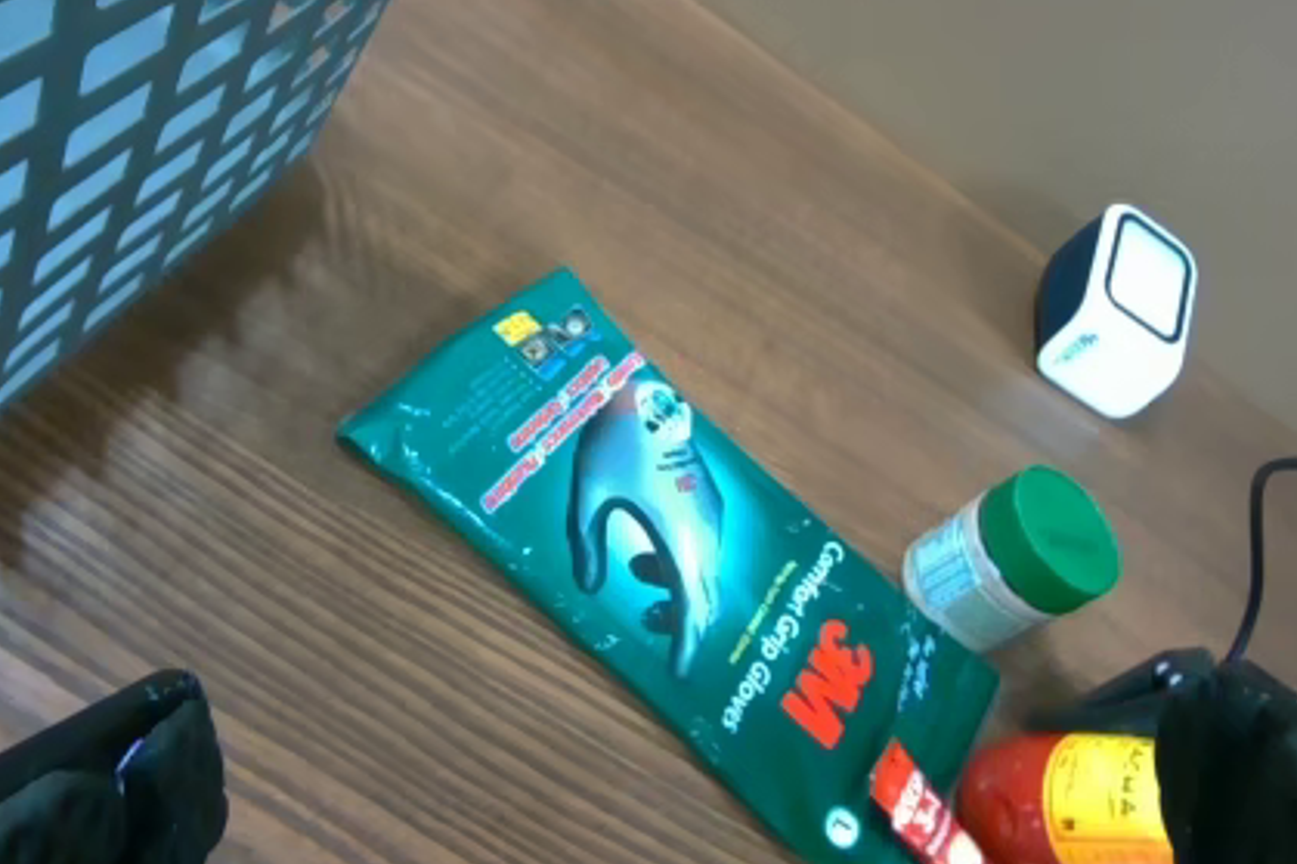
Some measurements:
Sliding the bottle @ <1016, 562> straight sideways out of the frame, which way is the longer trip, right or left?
left

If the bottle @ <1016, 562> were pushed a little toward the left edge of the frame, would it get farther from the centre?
no

